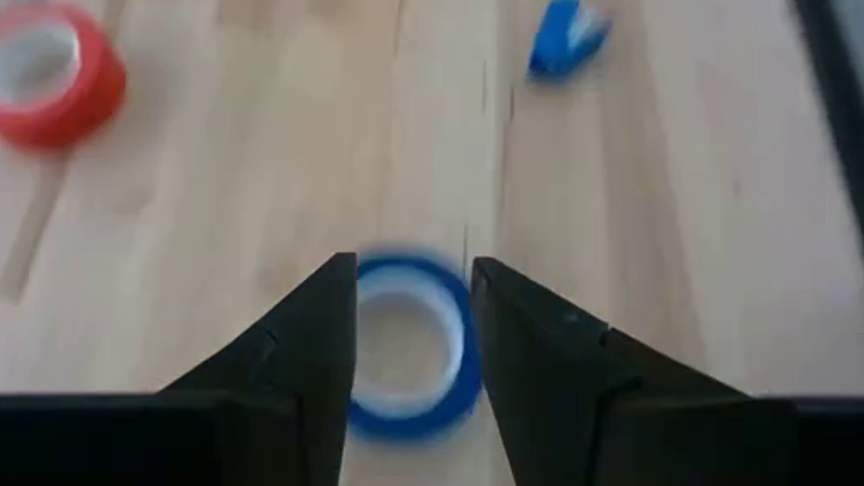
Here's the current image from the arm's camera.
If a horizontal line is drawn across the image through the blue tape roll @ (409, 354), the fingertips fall above it.
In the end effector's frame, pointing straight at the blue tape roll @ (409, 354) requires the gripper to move down.
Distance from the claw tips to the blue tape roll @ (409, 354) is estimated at 9.7 centimeters.
